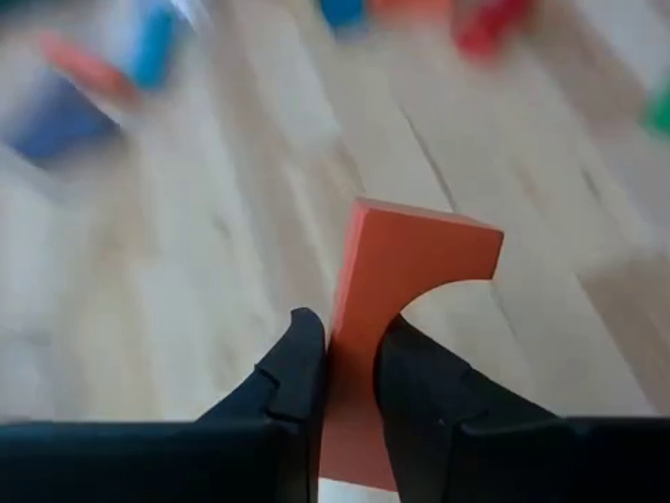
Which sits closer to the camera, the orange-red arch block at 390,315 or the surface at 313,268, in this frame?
orange-red arch block at 390,315

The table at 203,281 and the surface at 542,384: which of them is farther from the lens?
table at 203,281

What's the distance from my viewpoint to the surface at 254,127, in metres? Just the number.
0.335

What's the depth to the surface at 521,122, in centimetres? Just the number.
29.4

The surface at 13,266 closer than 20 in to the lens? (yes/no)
yes

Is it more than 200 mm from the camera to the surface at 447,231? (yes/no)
no

